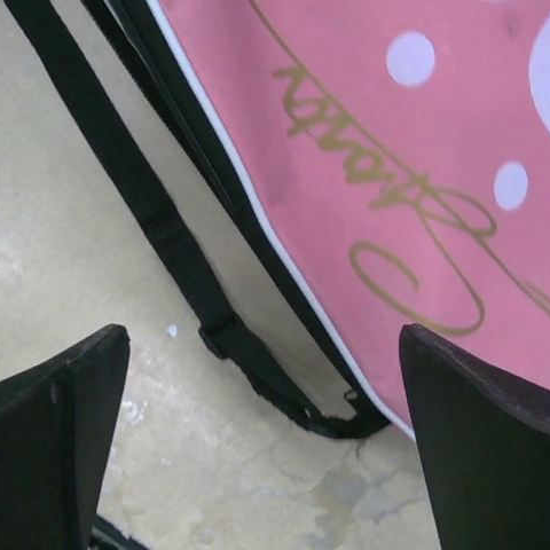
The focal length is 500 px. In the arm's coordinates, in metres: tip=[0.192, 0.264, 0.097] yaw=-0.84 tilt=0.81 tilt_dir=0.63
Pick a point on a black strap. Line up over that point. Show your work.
Black strap: pixel (234, 344)
Spot straight below the gripper: (245, 296)
Offset right in the picture: about -0.006 m
Offset up in the picture: about -0.023 m
Picture right, in the arm's axes = (cos(yaw), sin(yaw)) = (cos(-0.84), sin(-0.84)) = (0.667, -0.745)
Picture up, in the arm's axes = (-sin(yaw), cos(yaw)) = (0.745, 0.667)
Move = offset right * picture right + offset up * picture up = -0.006 * (0.667, -0.745) + (-0.023) * (0.745, 0.667) = (-0.021, -0.011) m
Goal = tip + move = (0.192, 0.264) + (-0.021, -0.011) = (0.171, 0.253) m
Length of the move = sqrt((-0.021)^2 + (-0.011)^2) = 0.024 m
Lined up already (within 0.02 m)? 0.024 >= 0.02, so no
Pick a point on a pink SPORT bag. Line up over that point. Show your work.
Pink SPORT bag: pixel (468, 155)
Spot straight below the gripper: (245, 296)
Offset right in the picture: about 0.094 m
Offset up in the picture: about 0.065 m
Picture right, in the arm's axes = (cos(yaw), sin(yaw)) = (cos(-0.84), sin(-0.84)) = (0.667, -0.745)
Picture up, in the arm's axes = (-sin(yaw), cos(yaw)) = (0.745, 0.667)
Move = offset right * picture right + offset up * picture up = 0.094 * (0.667, -0.745) + 0.065 * (0.745, 0.667) = (0.111, -0.027) m
Goal = tip + move = (0.192, 0.264) + (0.111, -0.027) = (0.303, 0.237) m
Length of the move = sqrt(0.111^2 + (-0.027)^2) = 0.114 m
Lined up already (within 0.02 m)? 0.114 >= 0.02, so no
